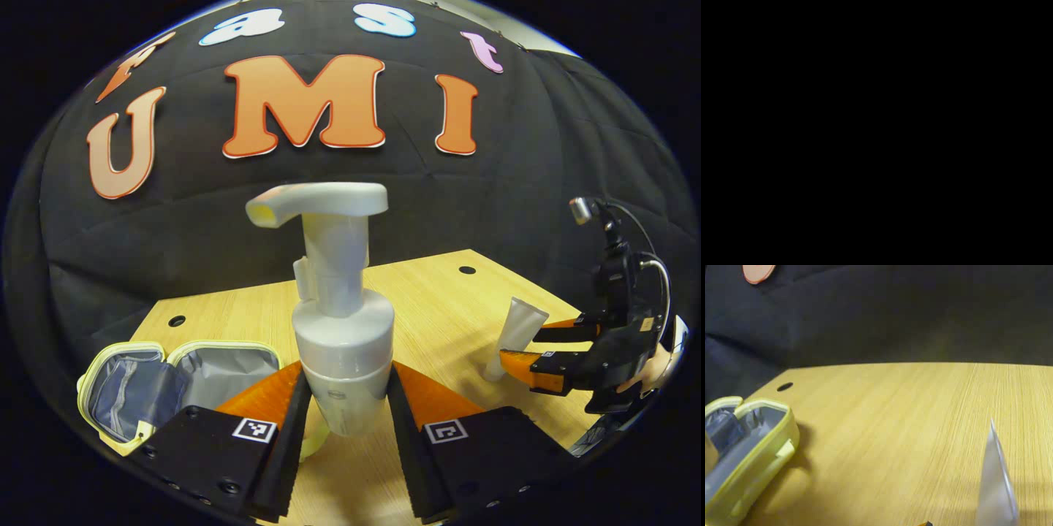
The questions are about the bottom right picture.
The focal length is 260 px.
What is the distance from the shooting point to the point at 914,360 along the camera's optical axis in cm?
64.0

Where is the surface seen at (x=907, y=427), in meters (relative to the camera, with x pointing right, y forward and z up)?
(0.047, 0.418, -0.062)

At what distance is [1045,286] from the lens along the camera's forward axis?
37.4 cm

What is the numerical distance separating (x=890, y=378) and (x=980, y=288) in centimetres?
31.2

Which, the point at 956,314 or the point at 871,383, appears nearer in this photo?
the point at 956,314

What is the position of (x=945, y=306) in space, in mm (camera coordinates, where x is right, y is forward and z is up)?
(129, 505, 224)

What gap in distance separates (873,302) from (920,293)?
121 mm

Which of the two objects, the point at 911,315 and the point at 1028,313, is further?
the point at 911,315

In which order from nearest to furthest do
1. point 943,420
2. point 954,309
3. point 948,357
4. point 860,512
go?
point 860,512 → point 943,420 → point 954,309 → point 948,357

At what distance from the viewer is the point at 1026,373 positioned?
48.0 centimetres

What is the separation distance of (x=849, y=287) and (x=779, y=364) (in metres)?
0.420

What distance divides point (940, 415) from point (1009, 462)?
0.168 m

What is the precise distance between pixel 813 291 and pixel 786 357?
11.19 inches

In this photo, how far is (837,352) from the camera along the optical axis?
73.0 centimetres

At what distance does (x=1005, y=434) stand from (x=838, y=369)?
558mm

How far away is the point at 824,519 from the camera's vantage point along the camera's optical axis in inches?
11.05

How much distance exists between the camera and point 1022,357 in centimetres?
50.5

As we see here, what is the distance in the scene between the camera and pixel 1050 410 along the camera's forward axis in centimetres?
34.3

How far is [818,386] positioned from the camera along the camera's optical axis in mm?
686

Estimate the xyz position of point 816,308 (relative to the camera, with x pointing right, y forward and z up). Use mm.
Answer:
(-198, 646, 265)

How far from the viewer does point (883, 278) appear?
1.697ft

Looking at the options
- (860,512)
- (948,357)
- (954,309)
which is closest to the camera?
(860,512)

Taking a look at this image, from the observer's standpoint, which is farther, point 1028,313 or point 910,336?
point 910,336
